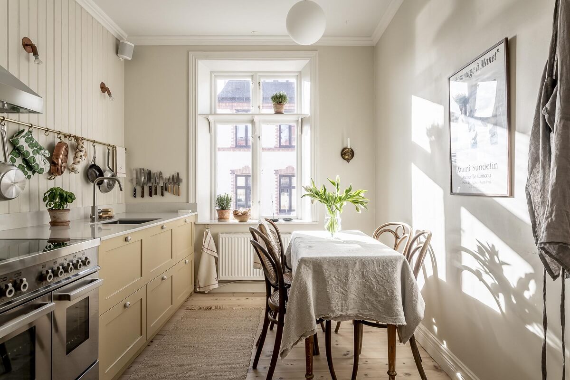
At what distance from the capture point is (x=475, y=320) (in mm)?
1821

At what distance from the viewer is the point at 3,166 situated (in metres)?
1.91

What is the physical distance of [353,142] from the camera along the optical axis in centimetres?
362

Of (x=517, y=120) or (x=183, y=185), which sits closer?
(x=517, y=120)

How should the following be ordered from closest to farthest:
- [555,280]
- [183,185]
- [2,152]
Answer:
1. [555,280]
2. [2,152]
3. [183,185]

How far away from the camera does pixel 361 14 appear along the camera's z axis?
10.4 feet

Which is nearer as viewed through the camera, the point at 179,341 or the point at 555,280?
the point at 555,280

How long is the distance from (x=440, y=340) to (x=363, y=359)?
53 centimetres

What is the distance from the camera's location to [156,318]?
2.54 meters

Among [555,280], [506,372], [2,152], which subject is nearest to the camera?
[555,280]

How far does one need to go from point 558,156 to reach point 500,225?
0.65 m

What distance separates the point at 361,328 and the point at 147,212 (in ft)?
8.11

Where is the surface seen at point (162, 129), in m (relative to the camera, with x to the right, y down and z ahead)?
(-1.34, -0.66, 3.63)

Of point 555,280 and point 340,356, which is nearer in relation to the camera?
point 555,280

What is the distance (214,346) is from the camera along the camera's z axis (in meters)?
2.43

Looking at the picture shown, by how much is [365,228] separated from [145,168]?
250cm

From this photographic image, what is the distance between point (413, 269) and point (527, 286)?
0.82 meters

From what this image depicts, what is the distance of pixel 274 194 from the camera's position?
3.91 m

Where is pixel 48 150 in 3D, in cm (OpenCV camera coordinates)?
(-174, -29, 244)

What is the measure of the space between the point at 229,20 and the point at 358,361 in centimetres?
312

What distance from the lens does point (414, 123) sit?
258cm

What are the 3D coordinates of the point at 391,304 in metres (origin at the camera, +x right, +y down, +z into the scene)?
(0.56, 0.60, 1.75)

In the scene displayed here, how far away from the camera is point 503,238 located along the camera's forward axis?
1580 millimetres
